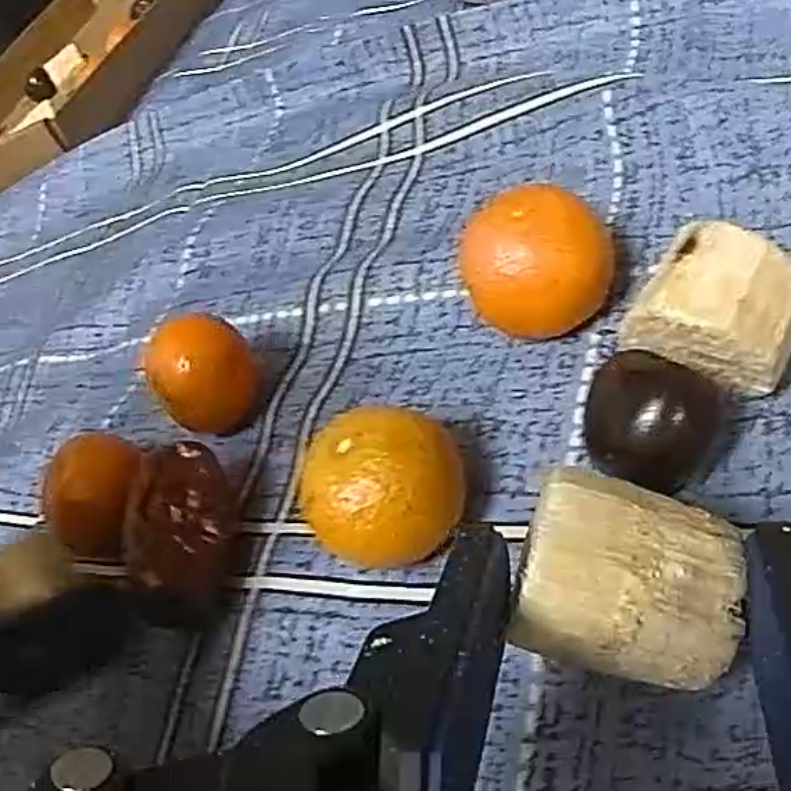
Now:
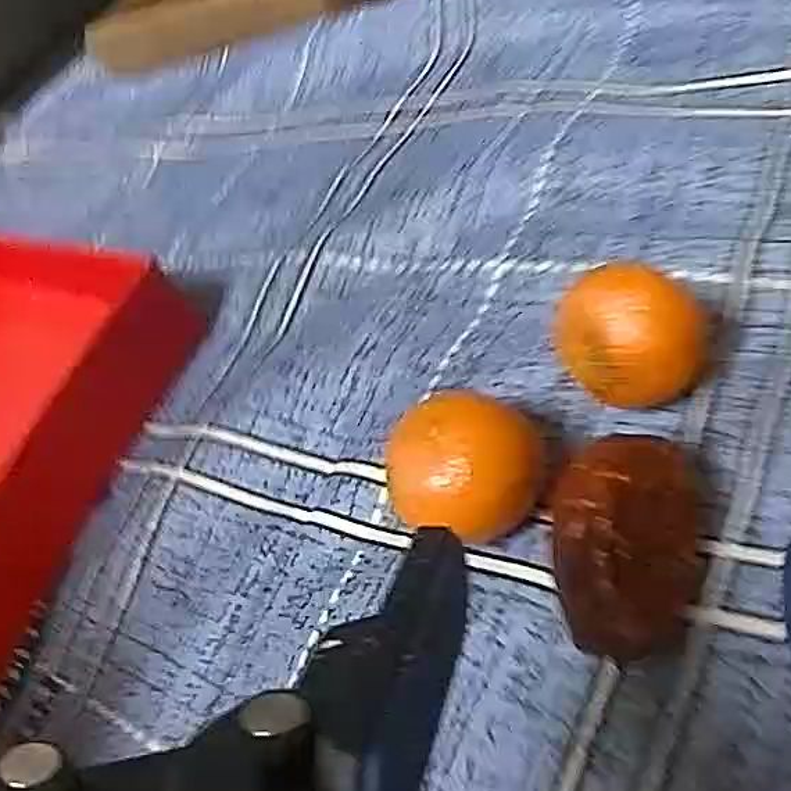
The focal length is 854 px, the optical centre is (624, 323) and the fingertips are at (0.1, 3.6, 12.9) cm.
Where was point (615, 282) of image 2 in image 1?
[174, 329]
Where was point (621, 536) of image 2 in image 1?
[146, 526]
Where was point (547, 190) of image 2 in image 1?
[189, 270]
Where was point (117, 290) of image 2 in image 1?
out of view
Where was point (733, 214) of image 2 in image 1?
[316, 257]
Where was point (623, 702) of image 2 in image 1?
[202, 662]
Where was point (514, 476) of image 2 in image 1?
[115, 492]
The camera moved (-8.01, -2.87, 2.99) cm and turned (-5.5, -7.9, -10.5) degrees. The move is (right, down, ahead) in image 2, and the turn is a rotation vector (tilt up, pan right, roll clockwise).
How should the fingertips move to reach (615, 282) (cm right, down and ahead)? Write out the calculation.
Match in image 1: (174, 329)
Lens distortion: too large to triangulate
Depth by eye ≈ 17.7 cm
Right of the camera = (x − centre x) × depth ÷ focal length = (615 − 624) × 17.7 ÷ 854 = -0.2 cm
Down from the camera = (y − centre y) × depth ÷ focal length = (282 − 323) × 17.7 ÷ 854 = -0.8 cm
Offset = (right, down, depth) − fingertips = (-0.2, -0.8, 17.7) − (0.1, 3.6, 12.9) = (-0.3, -4.4, 4.8) cm
Between the fingers? no
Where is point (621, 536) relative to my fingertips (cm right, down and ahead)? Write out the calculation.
Match in image 1: (146, 526)
Lens distortion: too large to triangulate
Depth by eye ≈ 14.7 cm
Right of the camera = (x − centre x) × depth ÷ focal length = (621 − 624) × 14.7 ÷ 854 = -0.1 cm
Down from the camera = (y − centre y) × depth ÷ focal length = (536 − 323) × 14.7 ÷ 854 = 3.7 cm
Offset = (right, down, depth) − fingertips = (-0.1, 3.7, 14.7) − (0.1, 3.6, 12.9) = (-0.2, 0.1, 1.8) cm
Between the fingers? no
